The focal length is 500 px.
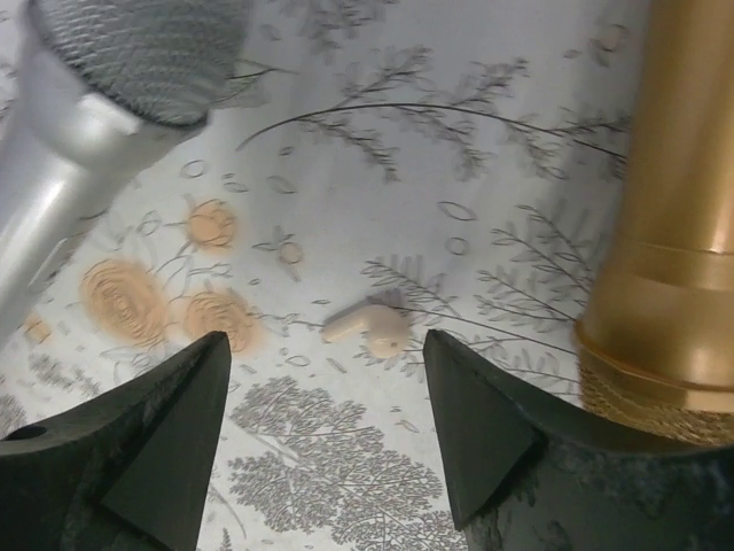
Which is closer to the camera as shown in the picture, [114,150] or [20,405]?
[114,150]

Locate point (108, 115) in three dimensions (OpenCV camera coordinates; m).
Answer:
(-0.061, -0.038, 0.112)

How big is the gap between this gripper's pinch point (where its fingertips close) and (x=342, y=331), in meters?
0.03

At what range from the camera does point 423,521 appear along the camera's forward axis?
0.690ft

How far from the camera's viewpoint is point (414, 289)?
0.17 metres

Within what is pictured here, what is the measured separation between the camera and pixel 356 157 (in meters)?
0.15

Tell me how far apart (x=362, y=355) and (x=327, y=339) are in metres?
0.01

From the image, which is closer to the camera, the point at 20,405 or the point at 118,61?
the point at 118,61

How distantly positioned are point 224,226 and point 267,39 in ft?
0.20

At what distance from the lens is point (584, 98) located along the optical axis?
13.5 cm

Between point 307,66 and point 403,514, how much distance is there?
0.587 ft

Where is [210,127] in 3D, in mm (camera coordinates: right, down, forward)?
(-50, -47, 156)

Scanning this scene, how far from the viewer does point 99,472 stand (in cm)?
6.5

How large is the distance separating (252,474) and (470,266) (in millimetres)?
137

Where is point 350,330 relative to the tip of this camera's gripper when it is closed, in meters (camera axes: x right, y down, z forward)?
(0.006, -0.001, 0.027)

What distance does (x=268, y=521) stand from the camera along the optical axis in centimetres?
22.9

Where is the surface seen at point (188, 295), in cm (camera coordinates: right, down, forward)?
(-6.8, 0.8, 18.4)

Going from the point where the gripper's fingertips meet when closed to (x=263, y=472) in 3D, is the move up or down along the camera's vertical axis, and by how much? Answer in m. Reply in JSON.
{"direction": "down", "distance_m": 0.067}

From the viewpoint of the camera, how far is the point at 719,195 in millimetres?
109

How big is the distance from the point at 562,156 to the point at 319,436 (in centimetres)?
13.7

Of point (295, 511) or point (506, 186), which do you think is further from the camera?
point (295, 511)

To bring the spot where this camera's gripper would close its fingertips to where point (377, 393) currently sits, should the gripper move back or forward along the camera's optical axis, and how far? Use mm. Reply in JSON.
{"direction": "forward", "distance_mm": 38}

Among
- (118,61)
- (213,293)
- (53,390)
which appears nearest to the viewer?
(118,61)

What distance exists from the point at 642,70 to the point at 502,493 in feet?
0.34

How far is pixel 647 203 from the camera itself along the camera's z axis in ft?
0.39

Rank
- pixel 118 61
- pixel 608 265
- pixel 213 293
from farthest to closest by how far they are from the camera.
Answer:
1. pixel 213 293
2. pixel 608 265
3. pixel 118 61

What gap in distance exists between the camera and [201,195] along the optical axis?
6.53 inches
